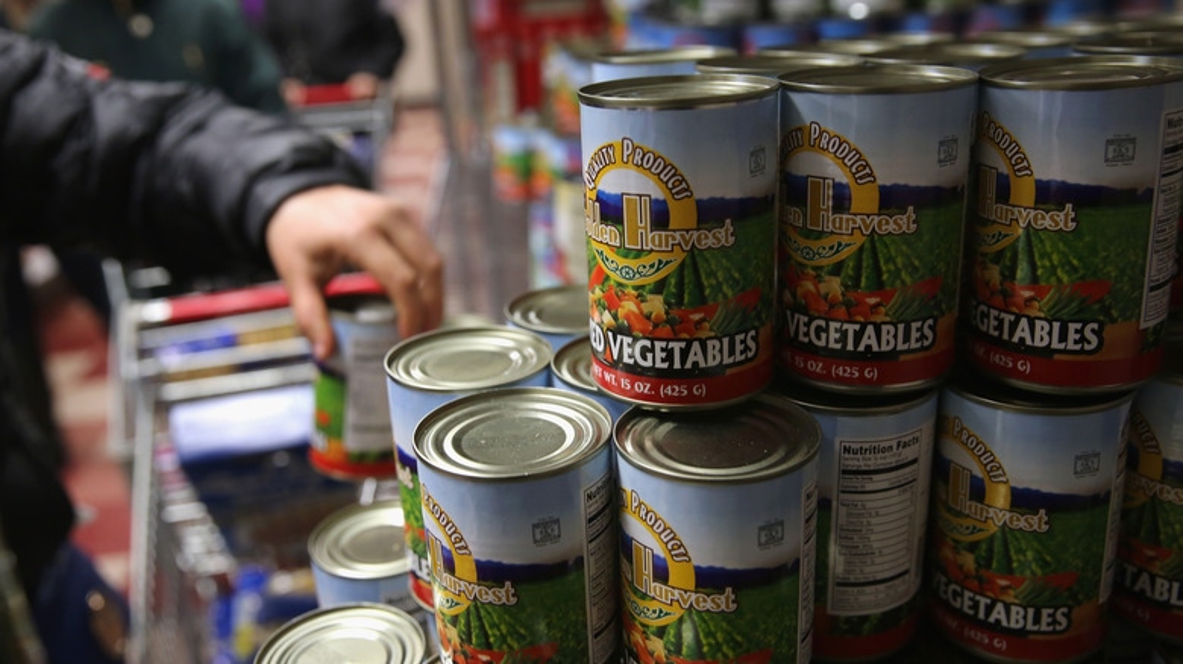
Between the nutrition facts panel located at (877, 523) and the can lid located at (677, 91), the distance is 18.7 centimeters.
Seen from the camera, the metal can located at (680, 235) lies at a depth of 49.2 centimeters.
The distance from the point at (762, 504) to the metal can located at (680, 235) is 9.9 centimeters.
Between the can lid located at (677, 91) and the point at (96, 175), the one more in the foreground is the can lid located at (677, 91).
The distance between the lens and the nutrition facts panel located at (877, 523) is 54.1 centimeters.
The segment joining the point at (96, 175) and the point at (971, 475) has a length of 49.4 centimeters.
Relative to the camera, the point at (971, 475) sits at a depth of 53.9 centimeters.
